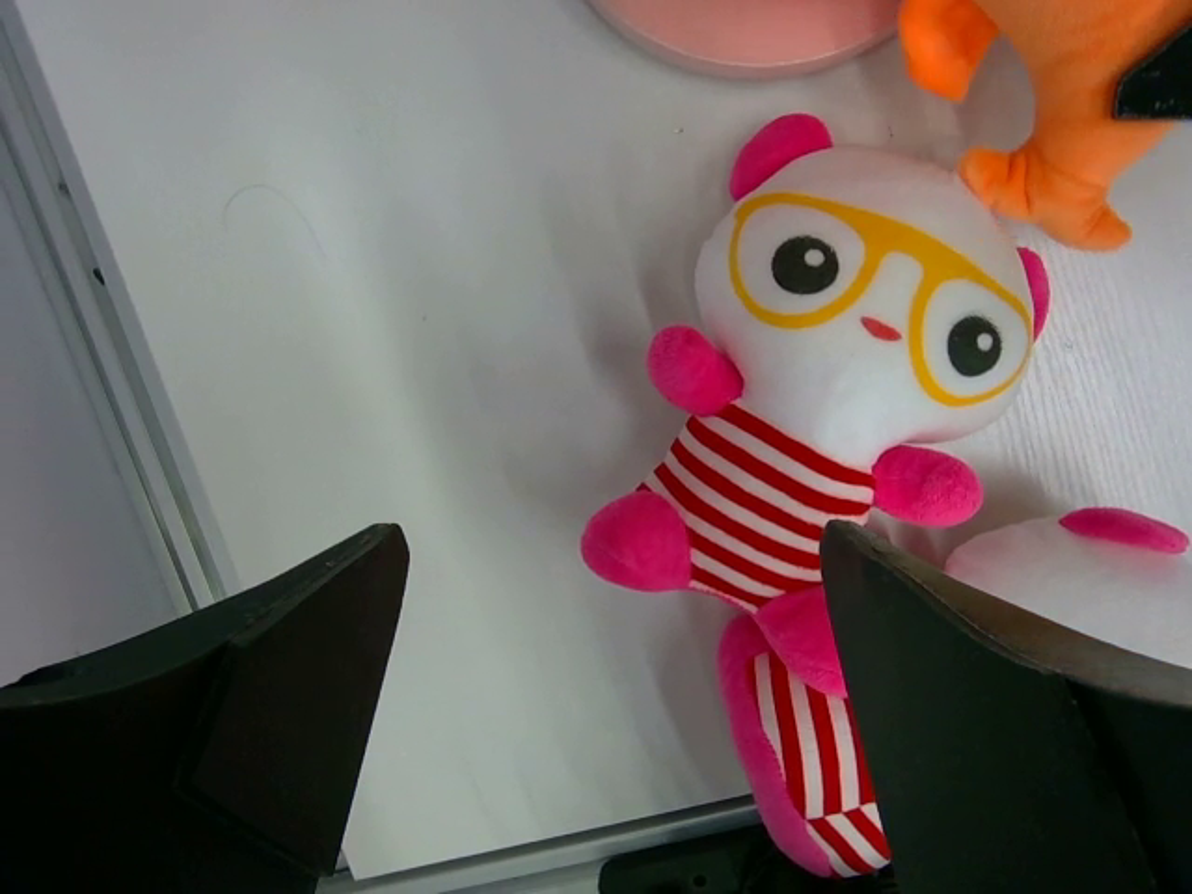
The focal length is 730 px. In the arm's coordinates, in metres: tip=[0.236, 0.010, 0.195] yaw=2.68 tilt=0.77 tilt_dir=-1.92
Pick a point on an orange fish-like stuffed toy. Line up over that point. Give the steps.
Orange fish-like stuffed toy: pixel (1077, 45)
Going straight down, the gripper lands at: (659, 449)
Error right in the image ≈ 0.126 m
Error up in the image ≈ 0.128 m
Image right, in the arm's axes = (cos(yaw), sin(yaw)) = (cos(2.68), sin(2.68)) = (-0.895, 0.445)
Image up, in the arm's axes = (-sin(yaw), cos(yaw)) = (-0.445, -0.895)
Move = error right * image right + error up * image up = 0.126 * (-0.895, 0.445) + 0.128 * (-0.445, -0.895) = (-0.170, -0.058) m
New position = tip + move = (0.236, 0.010) + (-0.170, -0.058) = (0.066, -0.048) m
Distance to move = sqrt((-0.170)^2 + (-0.058)^2) = 0.180 m
Already lined up (within 0.02 m)? 0.180 >= 0.02, so no
